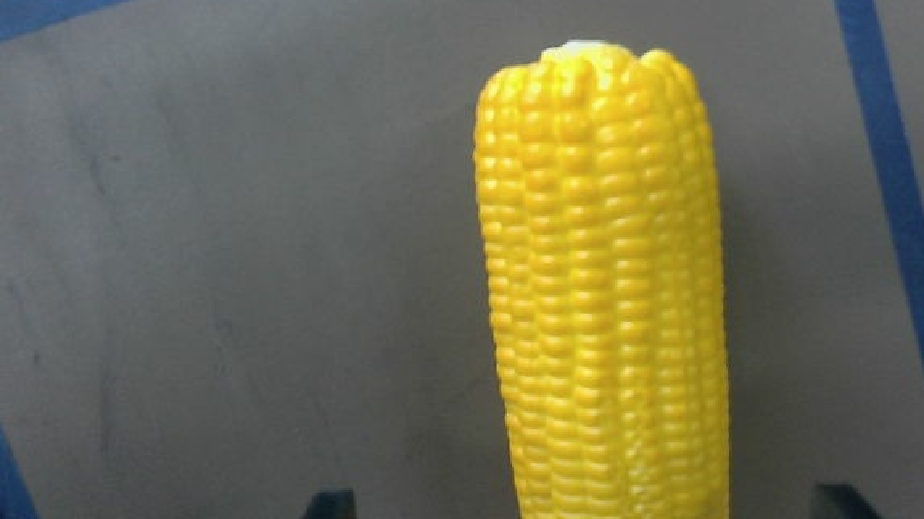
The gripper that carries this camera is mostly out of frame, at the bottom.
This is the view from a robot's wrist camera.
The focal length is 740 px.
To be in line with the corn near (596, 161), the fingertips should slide 0.002 meters to the right.
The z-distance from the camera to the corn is 0.141 meters.
